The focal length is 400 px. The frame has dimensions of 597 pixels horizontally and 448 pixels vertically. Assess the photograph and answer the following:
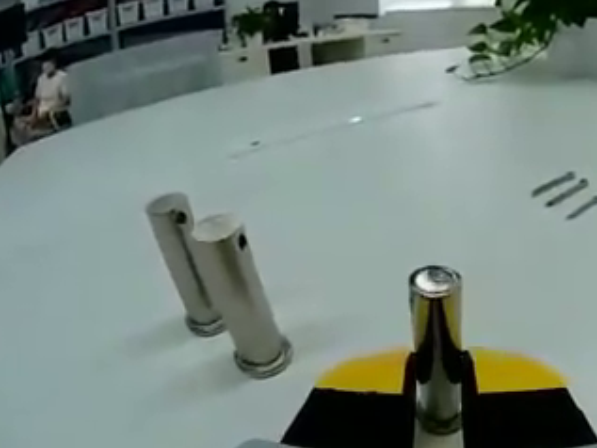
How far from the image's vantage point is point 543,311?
15.0cm

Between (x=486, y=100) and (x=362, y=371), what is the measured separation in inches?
20.14

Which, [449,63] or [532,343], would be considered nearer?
[532,343]

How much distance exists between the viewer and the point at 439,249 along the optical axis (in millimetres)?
210

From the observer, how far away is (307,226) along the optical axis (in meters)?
0.261

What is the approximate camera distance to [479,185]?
271mm

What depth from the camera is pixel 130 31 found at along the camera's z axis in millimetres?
4276

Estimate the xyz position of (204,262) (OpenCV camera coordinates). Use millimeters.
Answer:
(-34, 14, 137)

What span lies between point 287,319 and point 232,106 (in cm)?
57.8

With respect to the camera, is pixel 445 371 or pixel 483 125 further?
pixel 483 125

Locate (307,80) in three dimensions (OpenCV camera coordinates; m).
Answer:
(0.010, -0.316, 0.850)

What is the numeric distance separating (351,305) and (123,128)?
0.657 metres

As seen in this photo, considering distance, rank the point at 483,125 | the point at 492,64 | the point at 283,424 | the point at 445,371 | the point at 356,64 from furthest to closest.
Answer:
1. the point at 356,64
2. the point at 492,64
3. the point at 483,125
4. the point at 283,424
5. the point at 445,371

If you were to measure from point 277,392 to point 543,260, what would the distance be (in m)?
0.148

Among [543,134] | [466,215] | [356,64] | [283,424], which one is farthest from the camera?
[356,64]

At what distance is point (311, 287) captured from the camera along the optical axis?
20.5cm

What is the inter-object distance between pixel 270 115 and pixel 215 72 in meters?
0.524

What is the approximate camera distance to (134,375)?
168 mm

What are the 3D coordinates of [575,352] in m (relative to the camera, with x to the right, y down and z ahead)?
(0.104, 0.056, 0.124)

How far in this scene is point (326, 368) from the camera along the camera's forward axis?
0.156 metres

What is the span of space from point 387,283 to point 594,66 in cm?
75.4

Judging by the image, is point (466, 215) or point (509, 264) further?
point (466, 215)

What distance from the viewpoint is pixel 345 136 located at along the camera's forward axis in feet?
1.395
